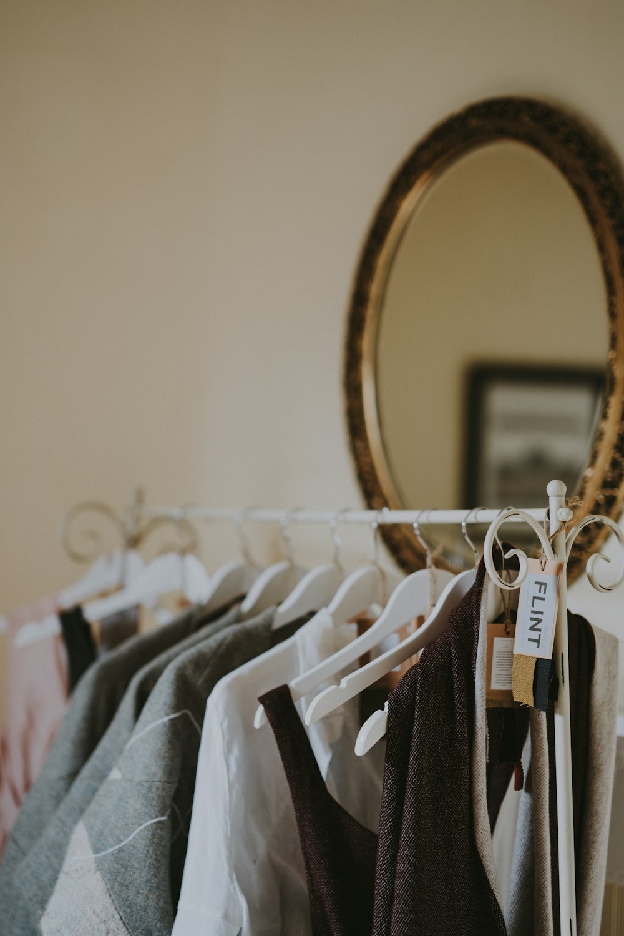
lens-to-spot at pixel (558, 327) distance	4.8 feet.
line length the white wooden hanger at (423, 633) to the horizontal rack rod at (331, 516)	0.9 feet.
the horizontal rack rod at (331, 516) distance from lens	4.9 feet.
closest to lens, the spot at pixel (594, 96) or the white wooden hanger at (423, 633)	The white wooden hanger at (423, 633).
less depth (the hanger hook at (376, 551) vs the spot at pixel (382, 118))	The hanger hook at (376, 551).
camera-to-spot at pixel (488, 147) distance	5.1 feet.
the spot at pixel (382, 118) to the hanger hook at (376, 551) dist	2.3 feet.
